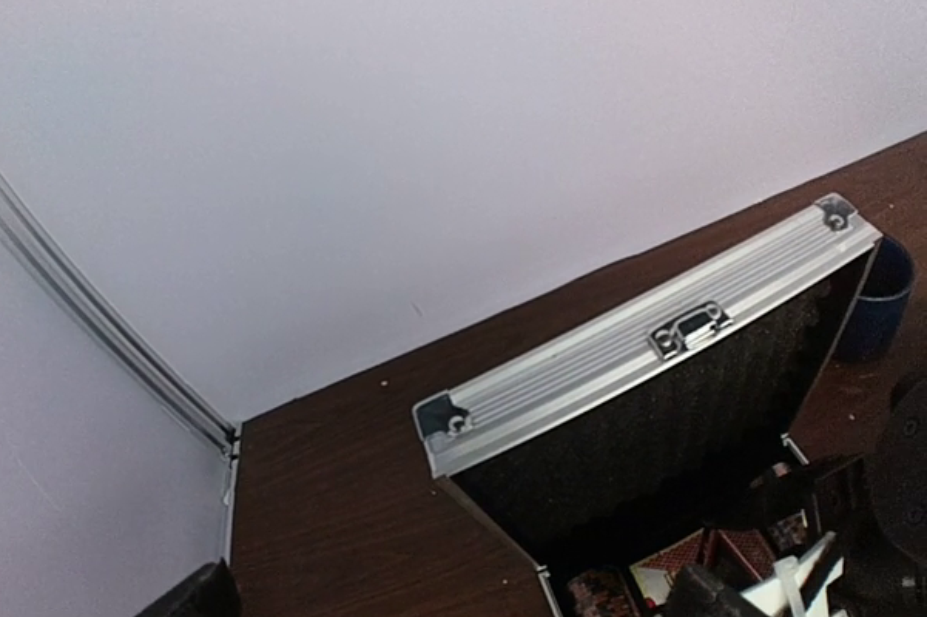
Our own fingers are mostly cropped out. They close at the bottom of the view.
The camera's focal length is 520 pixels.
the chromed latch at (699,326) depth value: 165 millimetres
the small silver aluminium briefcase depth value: 234 millimetres
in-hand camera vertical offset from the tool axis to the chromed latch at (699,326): up 21 millimetres
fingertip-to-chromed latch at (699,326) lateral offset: right 85 millimetres
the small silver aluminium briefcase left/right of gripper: right
